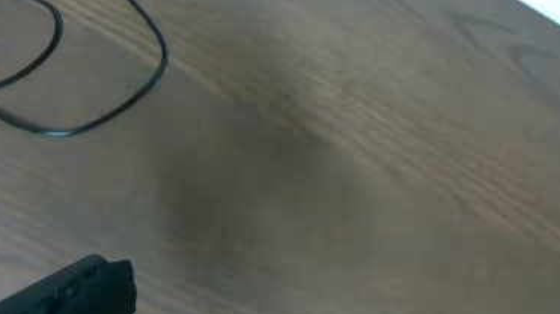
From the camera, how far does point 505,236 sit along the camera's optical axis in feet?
1.60

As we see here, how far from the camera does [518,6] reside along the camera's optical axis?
0.63 meters

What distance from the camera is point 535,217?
508 millimetres

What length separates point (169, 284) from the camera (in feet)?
1.27

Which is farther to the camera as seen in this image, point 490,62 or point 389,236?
point 490,62

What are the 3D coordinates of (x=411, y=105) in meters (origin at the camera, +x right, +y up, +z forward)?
(0.143, 0.055, 0.513)

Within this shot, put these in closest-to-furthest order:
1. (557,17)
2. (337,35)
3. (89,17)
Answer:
1. (89,17)
2. (337,35)
3. (557,17)

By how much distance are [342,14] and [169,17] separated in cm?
18.4

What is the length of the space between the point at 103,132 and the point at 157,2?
0.14 meters

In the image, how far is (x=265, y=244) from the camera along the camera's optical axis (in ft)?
1.37

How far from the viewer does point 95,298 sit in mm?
98

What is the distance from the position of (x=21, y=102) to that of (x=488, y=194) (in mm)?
436

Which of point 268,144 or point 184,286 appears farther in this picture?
point 268,144

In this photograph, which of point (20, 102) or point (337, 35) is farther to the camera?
point (337, 35)

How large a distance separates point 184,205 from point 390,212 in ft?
0.61

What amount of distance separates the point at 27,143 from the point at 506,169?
456 mm

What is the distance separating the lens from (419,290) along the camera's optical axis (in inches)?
17.37

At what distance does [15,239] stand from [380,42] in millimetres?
378

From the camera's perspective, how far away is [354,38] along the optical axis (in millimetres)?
521

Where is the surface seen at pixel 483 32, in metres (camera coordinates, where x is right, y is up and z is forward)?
(0.262, 0.160, 0.588)

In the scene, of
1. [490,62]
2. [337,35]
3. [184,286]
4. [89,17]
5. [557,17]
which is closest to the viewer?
[184,286]

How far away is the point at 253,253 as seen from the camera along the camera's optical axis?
1.354 ft

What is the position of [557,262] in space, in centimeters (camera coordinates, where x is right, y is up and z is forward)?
(29.8, -11.5, 49.6)
